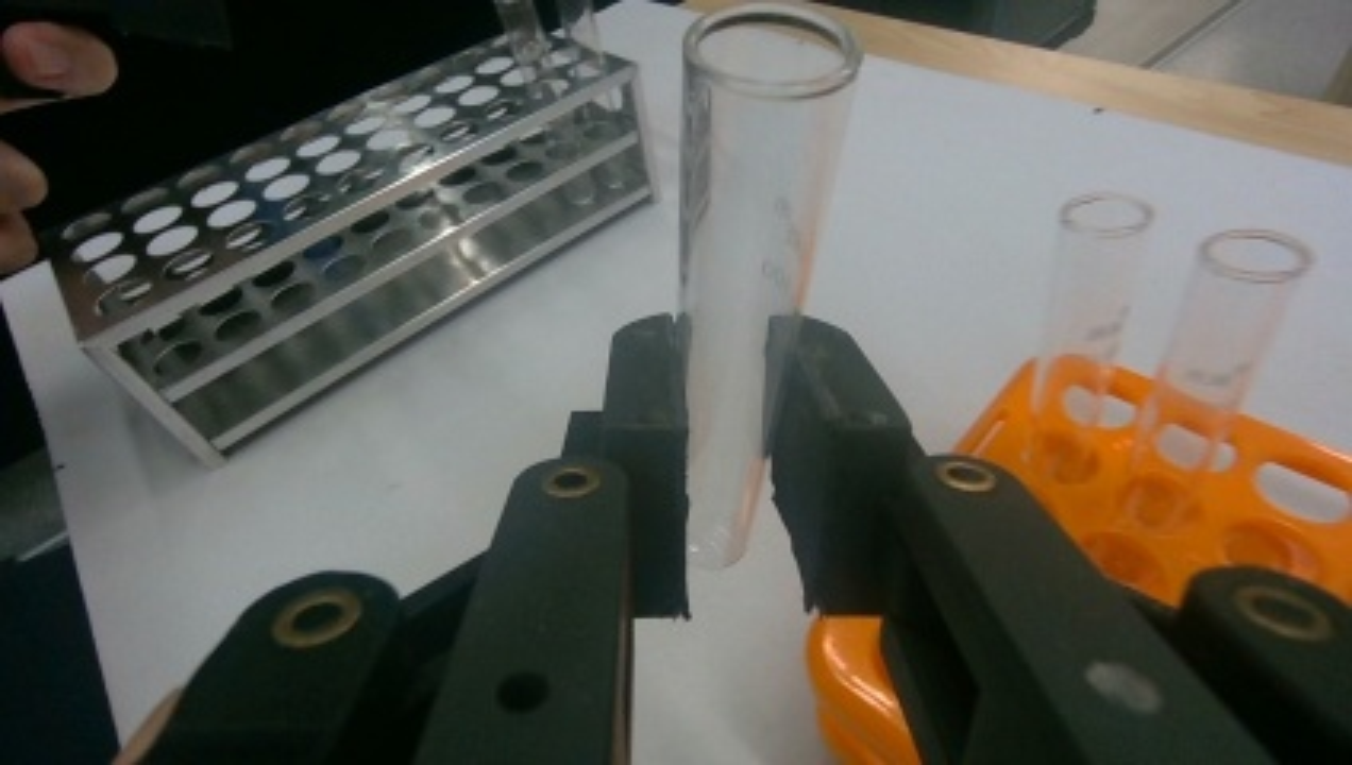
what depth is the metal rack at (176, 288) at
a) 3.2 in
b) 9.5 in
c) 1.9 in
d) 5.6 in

b) 9.5 in

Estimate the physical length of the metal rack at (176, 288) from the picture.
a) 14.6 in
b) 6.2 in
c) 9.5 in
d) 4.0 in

c) 9.5 in

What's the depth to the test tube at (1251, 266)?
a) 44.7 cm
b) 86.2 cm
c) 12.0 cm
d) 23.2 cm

c) 12.0 cm

